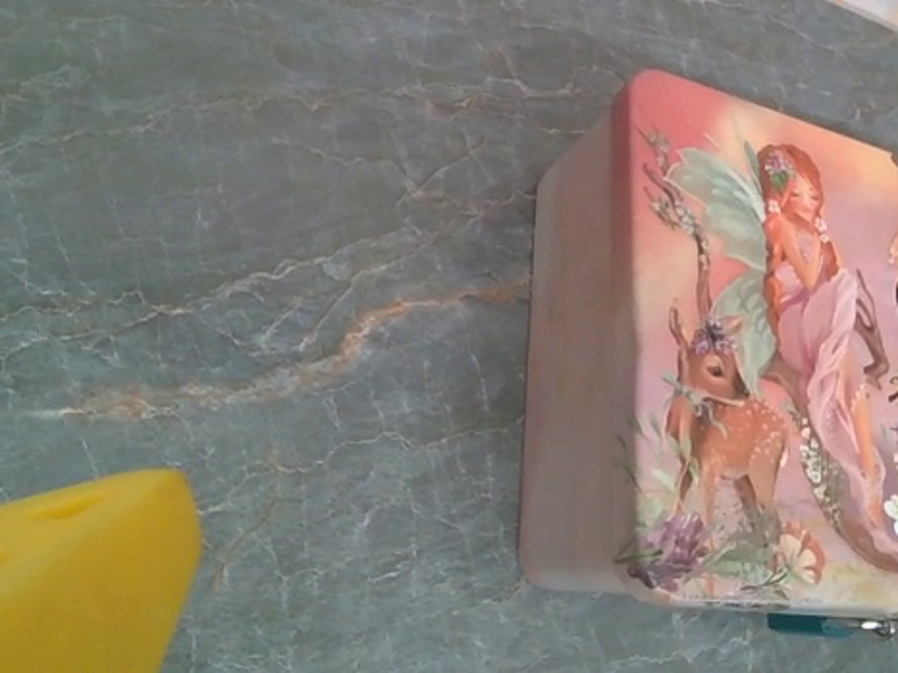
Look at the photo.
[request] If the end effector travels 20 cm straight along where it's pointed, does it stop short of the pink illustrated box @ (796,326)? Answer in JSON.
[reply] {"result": false}
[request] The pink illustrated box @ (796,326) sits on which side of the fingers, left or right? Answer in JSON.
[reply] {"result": "right"}
